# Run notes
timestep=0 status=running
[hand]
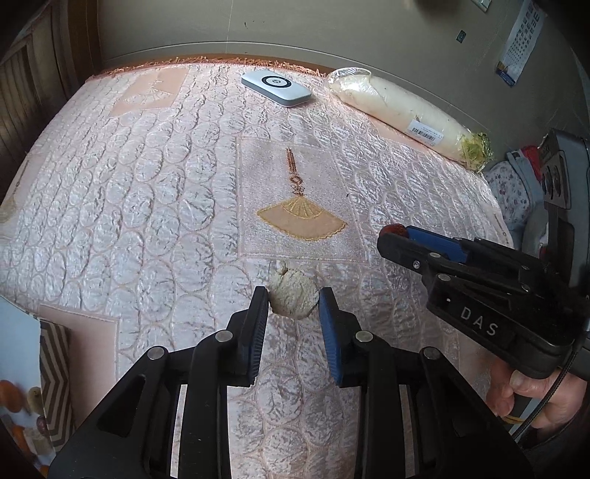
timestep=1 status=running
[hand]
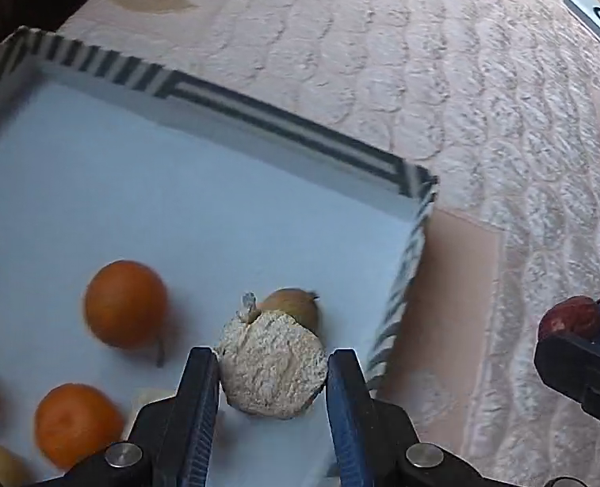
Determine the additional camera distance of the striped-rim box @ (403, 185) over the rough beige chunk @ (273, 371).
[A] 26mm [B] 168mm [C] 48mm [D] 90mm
D
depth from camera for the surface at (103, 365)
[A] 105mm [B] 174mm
B
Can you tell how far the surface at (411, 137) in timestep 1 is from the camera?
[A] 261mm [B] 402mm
A
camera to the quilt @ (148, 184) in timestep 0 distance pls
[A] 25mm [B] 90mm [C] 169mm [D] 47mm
C
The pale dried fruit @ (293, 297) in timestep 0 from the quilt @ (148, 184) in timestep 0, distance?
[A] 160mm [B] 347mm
A
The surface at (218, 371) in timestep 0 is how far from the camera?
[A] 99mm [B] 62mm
B
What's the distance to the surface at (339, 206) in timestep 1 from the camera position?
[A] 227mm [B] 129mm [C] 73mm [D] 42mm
A
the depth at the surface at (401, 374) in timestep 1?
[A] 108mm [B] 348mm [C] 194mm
C
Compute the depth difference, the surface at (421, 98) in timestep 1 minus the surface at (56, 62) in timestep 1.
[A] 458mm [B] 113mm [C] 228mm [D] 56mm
D
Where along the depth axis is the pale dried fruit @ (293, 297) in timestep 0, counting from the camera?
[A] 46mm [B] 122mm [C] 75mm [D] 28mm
B
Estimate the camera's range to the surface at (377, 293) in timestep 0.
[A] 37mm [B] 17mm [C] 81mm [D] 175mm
D
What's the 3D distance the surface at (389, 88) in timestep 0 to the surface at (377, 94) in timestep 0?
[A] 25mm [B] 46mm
A
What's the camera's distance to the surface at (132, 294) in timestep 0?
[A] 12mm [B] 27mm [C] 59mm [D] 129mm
D
